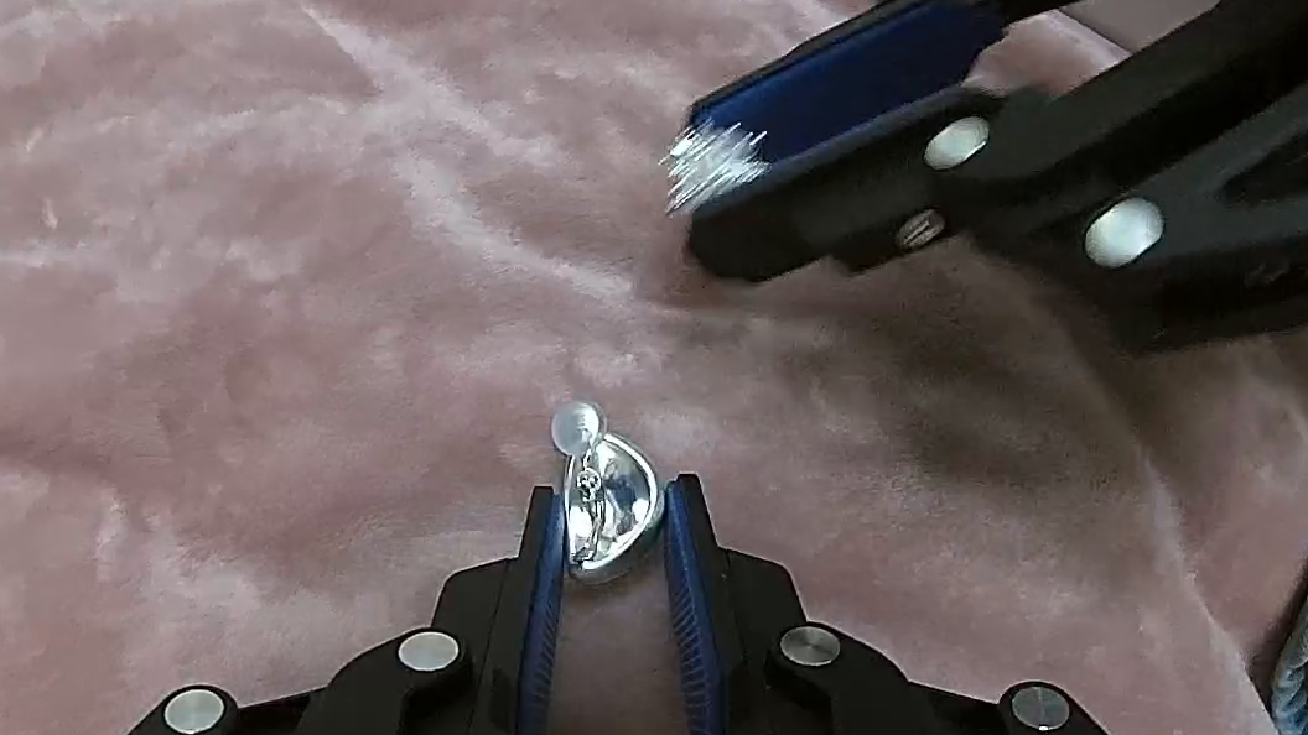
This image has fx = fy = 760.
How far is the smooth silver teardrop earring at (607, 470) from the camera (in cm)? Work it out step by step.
Actual size ≈ 2.9 cm
Edge pixels: (601, 413), (619, 574)
Size in the image = sqrt((619 - 601)^2 + (574 - 413)^2) = 162 px
Depth = focal length * actual size / size in the image = 760 * 2.9 / 162 = 13.6 cm
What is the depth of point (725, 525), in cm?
13.2
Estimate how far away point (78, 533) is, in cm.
12.6
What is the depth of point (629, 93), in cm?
18.6
